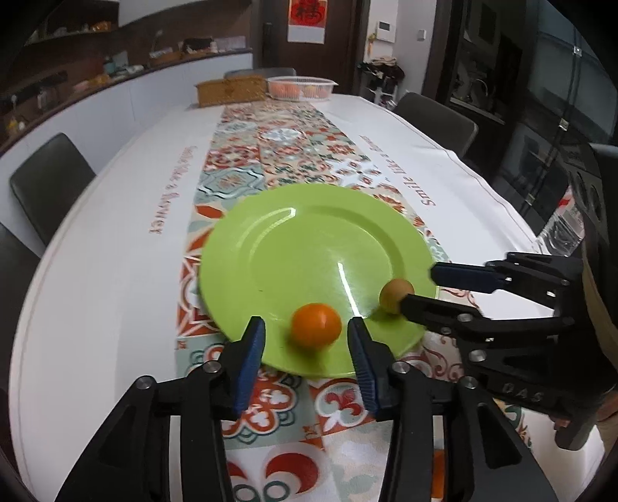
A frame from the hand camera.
**From this vantage point, how far off is the point at column 168, row 345? (Unit: mm)**
~160 mm

**What distance is the point at column 393, row 92 from the camera at? (Unit: mm)**
~1534 mm

**Say which is nearer to the lens: the point at column 134, row 360 or the point at column 406, row 262.**
The point at column 134, row 360

**Find the distance between the point at column 146, row 99 and the camera. (Unit: mm)**
~1119 mm

**How far off is the point at column 164, row 336 from whoever took this picture? (Unit: mm)**
~164 mm

